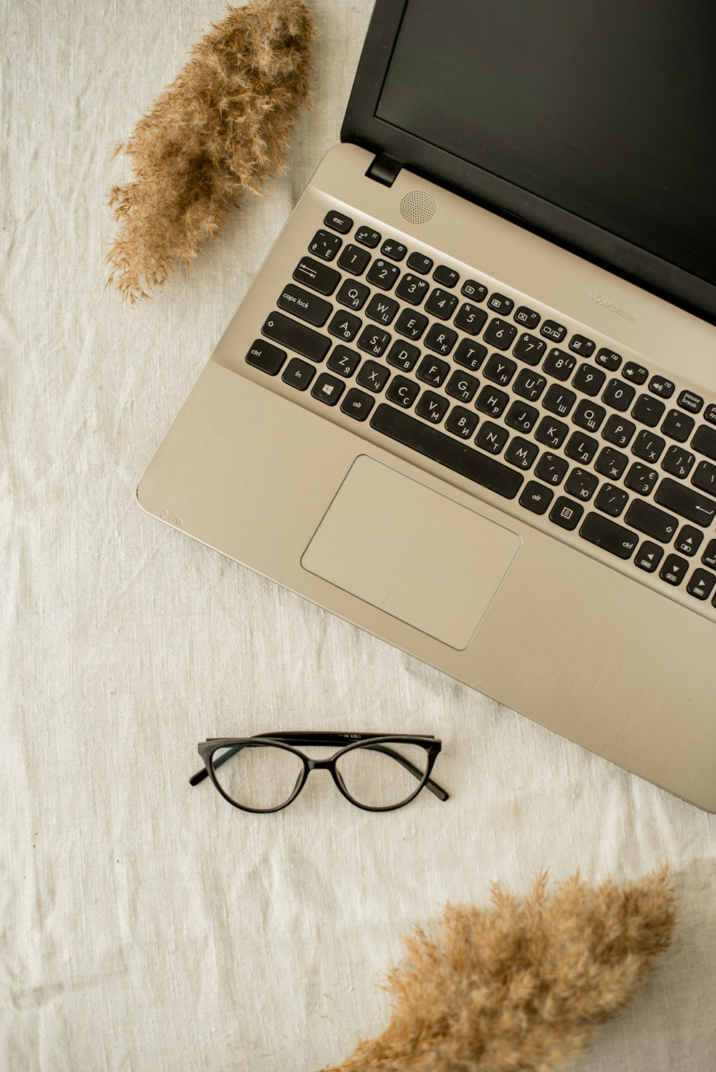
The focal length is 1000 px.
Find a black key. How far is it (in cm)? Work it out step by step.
Location: (447, 451)
Edge pixels: (374, 413), (519, 489)
Size in pixels = √((519 - 374)² + (489 - 413)²) = 164 px
True size ≈ 8.9 cm
Distance = focal length · true size / size in pixels = 1000 · 8.9 / 164 = 54.3 cm
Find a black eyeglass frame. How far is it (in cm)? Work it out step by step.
Location: (323, 764)
Edge pixels: (202, 758), (433, 762)
Size in pixels = √((433 - 202)² + (762 - 758)²) = 231 px
True size ≈ 13.3 cm
Distance = focal length · true size / size in pixels = 1000 · 13.3 / 231 = 57.6 cm
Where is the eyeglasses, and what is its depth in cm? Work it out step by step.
Location: (349, 768)
Edge pixels: (189, 781), (431, 768)
Size in pixels = √((431 - 189)² + (781 - 768)²) = 242 px
True size ≈ 14.3 cm
Distance = focal length · true size / size in pixels = 1000 · 14.3 / 242 = 59.1 cm
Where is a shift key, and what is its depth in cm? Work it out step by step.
Location: (296, 337)
Edge pixels: (265, 322), (327, 352)
Size in pixels = √((327 - 265)² + (352 - 322)²) = 69 px
True size ≈ 3.7 cm
Distance = focal length · true size / size in pixels = 1000 · 3.7 / 69 = 53.6 cm
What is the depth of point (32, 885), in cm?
57.5
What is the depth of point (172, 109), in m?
0.585
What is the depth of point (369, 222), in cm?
55.4
